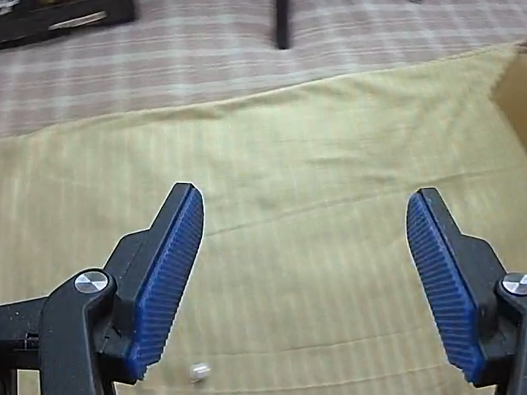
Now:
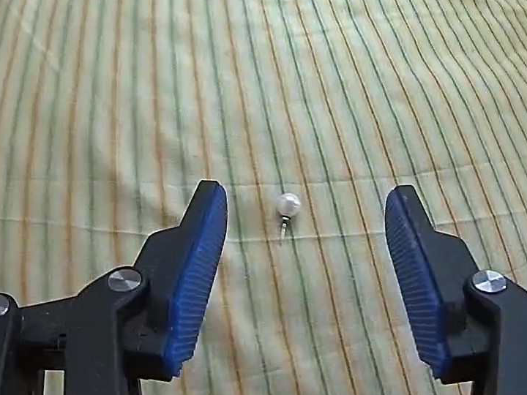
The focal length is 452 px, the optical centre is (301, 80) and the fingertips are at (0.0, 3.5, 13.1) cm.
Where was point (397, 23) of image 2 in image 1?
[301, 216]
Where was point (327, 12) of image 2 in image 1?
[243, 206]
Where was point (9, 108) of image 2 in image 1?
[10, 289]
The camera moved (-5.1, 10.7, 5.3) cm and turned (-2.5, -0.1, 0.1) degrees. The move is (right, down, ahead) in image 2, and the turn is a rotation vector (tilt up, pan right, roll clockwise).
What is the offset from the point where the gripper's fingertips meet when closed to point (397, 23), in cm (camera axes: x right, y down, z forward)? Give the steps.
Same point in image 1: (301, 216)
Lens distortion: small
Corrected for the turn = (301, 216) rotated by (2.5, 0.1, -0.1) degrees = (302, 195)
Disparity in y = 195 - 23 = 172 px
Pixels from centre = 195 - 80 = 115 px
Depth = (focal length * move down - pixels from centre * move ahead) / disparity = (452 * 10.7 - 115 * 5.3) / 172 = (4836.4 - 609.5) / 172 = 4226.9 / 172 = 24.6 cm
Right of the camera = (x - centre x) * depth / focal length = (397 - 301) * 24.6 / 452 = 5.2 cm
Down from the camera = (y - centre y) * depth / focal length = (23 - 80) * 24.6 / 452 = -3.1 cm
From the fingertips = (right, down, depth) - fingertips = (5.2, -3.1, 24.6) - (0.0, 3.5, 13.1) = (5.2, -6.6, 11.5) cm
Between the fingers? no
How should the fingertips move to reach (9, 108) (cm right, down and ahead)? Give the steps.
Same point in image 1: (10, 289)
Lens distortion: too large to triangulate
Depth ≈ 16.7 cm
Right of the camera ≈ -12.8 cm
Down from the camera ≈ 1.2 cm
From the fingertips = (right, down, depth) - fingertips = (-12.8, 1.2, 16.7) - (0.0, 3.5, 13.1) = (-12.8, -2.3, 3.6) cm
Between the fingers? no
